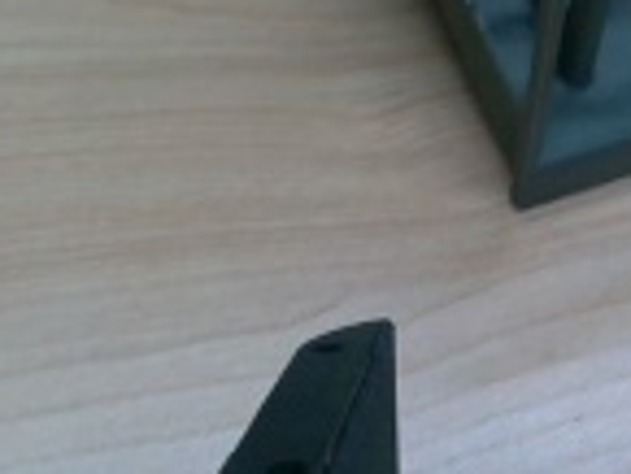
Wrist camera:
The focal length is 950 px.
[request] Depth of the surface at (x=285, y=471) from the viewer? Use mm. Reply in plain English.
[reply] That's 76 millimeters.
[request] Depth of the surface at (x=515, y=232) from the viewer? Use mm. Reply in plain English.
[reply] That's 197 millimeters.
[request] Depth of the surface at (x=298, y=241) from the viewer? Use mm. Reply in plain English.
[reply] That's 197 millimeters.
[request] Depth of the surface at (x=258, y=237) from the viewer? Use mm. Reply in plain English.
[reply] That's 197 millimeters.
[request] Depth of the surface at (x=332, y=410) from the viewer? Use mm. Reply in plain English.
[reply] That's 84 millimeters.
[request] Depth of the surface at (x=506, y=450) from the viewer? Use mm. Reply in plain English.
[reply] That's 169 millimeters.
